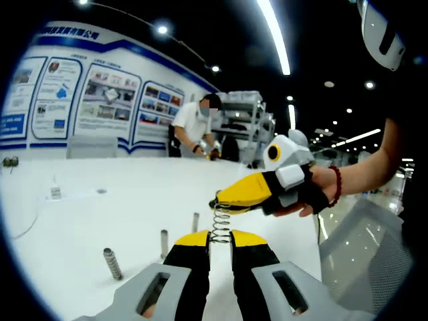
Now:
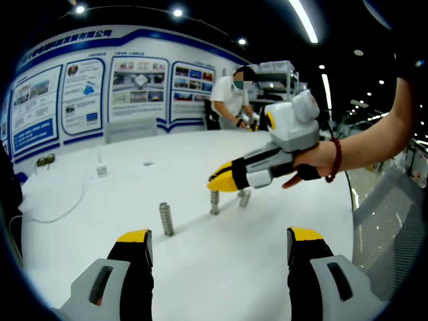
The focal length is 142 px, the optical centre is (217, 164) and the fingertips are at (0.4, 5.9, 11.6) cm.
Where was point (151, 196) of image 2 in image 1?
[100, 232]
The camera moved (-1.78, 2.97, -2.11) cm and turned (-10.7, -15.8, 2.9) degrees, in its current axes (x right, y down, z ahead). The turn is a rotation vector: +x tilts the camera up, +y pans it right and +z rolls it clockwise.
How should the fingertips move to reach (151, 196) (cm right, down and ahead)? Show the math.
Match in image 1: (100, 232)
Lens distortion: too large to triangulate
Estimated depth ≈ 28.4 cm
Right of the camera ≈ -14.5 cm
Down from the camera ≈ 7.3 cm
From the fingertips = (right, down, depth) - fingertips = (-14.5, 7.3, 28.4) - (0.4, 5.9, 11.6) = (-14.9, 1.4, 16.8) cm
Would the fingertips close on that exact spot? no
